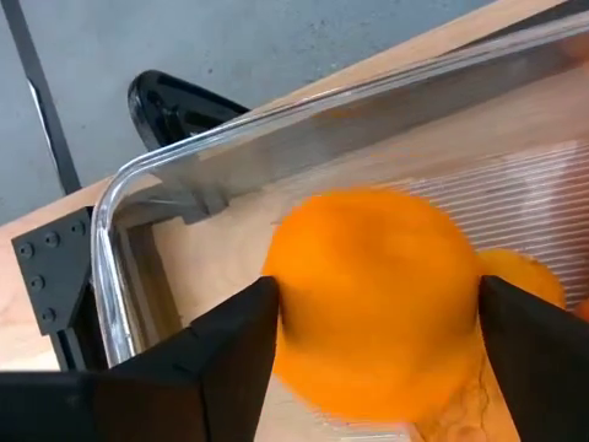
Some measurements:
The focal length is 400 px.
The hand-frame displacement from the fingertips to the orange fruit at pixel (367, 294) is two millimetres left, seven millimetres up and thirteen millimetres back.
